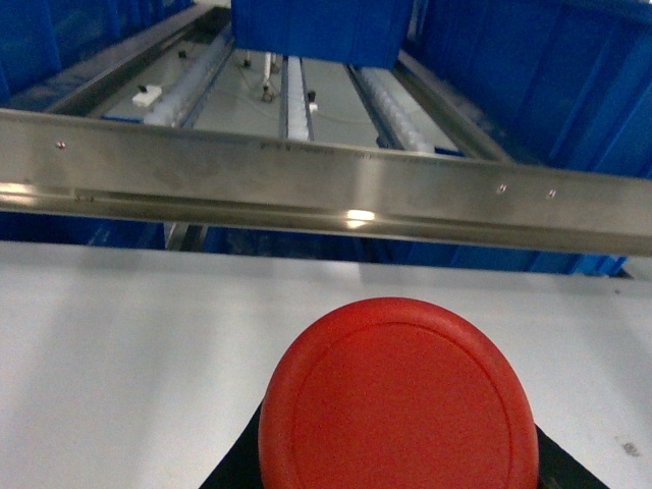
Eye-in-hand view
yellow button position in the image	Not in this picture.
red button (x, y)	<397, 402>
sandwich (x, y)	Not in frame.
